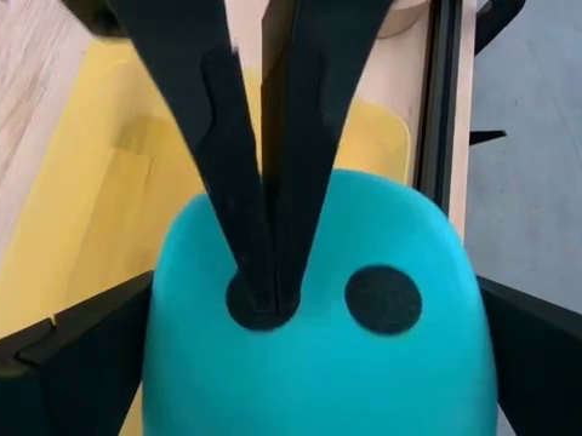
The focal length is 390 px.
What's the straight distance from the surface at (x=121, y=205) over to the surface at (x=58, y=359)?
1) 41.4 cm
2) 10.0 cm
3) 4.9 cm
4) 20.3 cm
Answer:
4
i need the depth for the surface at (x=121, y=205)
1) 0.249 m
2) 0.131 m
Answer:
1
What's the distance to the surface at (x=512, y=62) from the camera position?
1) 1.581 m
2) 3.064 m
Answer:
1
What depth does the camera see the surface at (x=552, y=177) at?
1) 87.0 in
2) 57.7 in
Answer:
2
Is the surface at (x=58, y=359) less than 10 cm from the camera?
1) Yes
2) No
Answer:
1
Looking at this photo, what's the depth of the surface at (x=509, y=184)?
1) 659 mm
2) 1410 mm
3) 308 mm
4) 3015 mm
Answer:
2
